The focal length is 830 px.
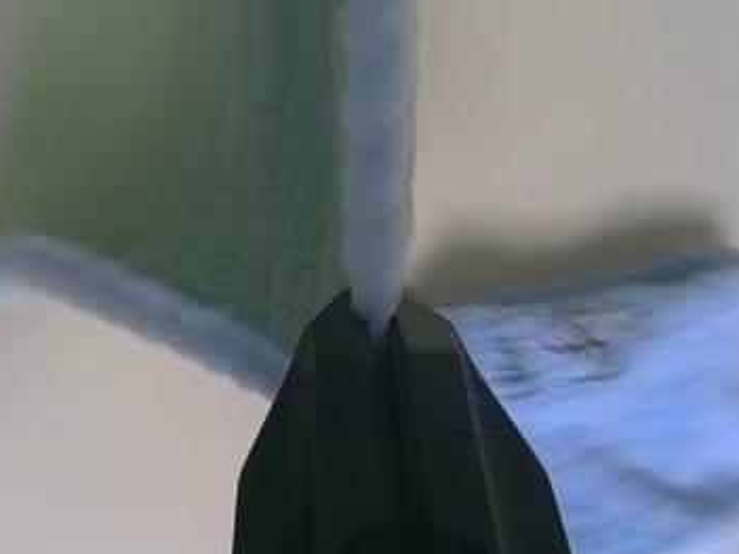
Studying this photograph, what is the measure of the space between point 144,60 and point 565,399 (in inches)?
6.88

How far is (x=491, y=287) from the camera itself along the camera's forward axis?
1.018 feet

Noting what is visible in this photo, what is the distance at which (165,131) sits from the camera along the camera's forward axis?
8.91 inches

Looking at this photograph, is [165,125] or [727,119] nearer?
[165,125]

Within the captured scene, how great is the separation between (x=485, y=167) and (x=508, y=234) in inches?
1.05

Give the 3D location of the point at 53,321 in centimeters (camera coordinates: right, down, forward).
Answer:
(-9.9, 1.4, 25.3)

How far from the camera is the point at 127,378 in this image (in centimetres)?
26.7

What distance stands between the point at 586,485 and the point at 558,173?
0.375ft

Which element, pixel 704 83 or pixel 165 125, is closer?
pixel 165 125

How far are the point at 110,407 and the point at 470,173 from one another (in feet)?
0.495

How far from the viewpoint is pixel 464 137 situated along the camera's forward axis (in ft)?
0.995

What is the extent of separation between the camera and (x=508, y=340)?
27.6 centimetres

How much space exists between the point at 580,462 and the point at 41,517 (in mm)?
184

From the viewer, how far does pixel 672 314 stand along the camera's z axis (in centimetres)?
29.6

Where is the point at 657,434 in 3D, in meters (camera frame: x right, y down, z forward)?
(0.103, 0.057, 0.306)

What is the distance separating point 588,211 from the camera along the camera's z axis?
324 millimetres

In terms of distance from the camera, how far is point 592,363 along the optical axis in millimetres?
287

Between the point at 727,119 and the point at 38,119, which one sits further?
the point at 727,119

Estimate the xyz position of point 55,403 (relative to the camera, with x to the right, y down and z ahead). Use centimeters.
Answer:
(-10.1, 4.1, 26.0)

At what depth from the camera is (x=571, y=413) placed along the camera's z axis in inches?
11.40

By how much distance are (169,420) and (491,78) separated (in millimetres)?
166
